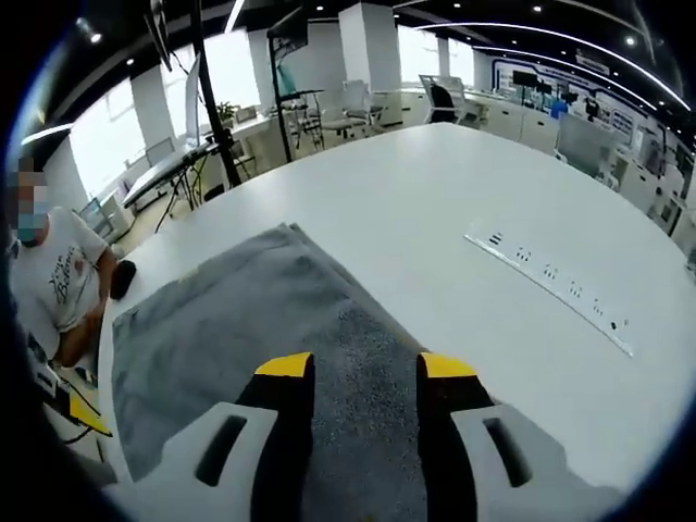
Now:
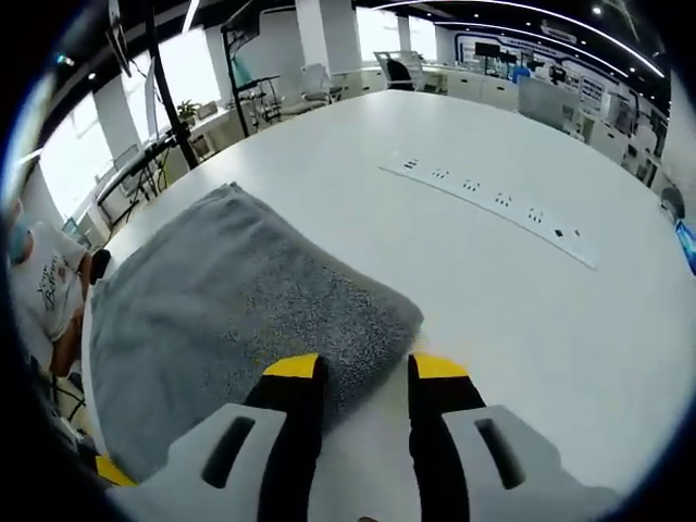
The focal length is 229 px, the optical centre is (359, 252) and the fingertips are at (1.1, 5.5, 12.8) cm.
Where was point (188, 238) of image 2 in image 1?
[240, 285]
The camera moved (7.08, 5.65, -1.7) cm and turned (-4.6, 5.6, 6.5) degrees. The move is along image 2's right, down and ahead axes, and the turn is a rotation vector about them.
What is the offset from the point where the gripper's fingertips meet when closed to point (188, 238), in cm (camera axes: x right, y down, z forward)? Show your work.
Same point in image 1: (240, 285)
Lens distortion: too large to triangulate
Depth by eye ≈ 23.7 cm
Right of the camera ≈ -22.3 cm
Down from the camera ≈ -1.8 cm
From the fingertips = (right, down, depth) − fingertips = (-22.3, -1.8, 23.7) − (1.1, 5.5, 12.8) = (-23.4, -7.3, 10.9) cm
If I closed now, would that point be between the fingertips? no
